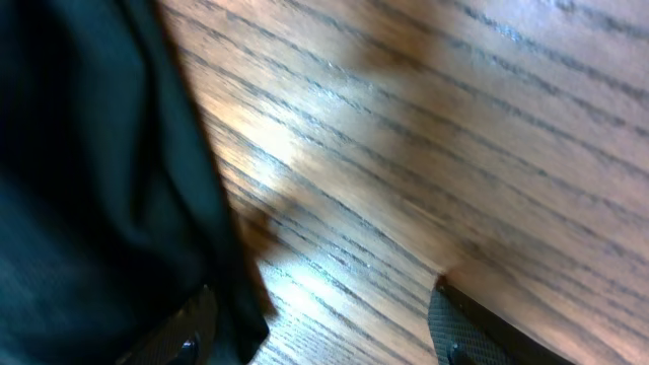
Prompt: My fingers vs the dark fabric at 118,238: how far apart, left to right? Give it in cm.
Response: left by 6.2 cm

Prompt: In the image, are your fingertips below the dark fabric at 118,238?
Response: yes

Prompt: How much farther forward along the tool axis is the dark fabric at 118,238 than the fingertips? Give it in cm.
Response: 1.1 cm

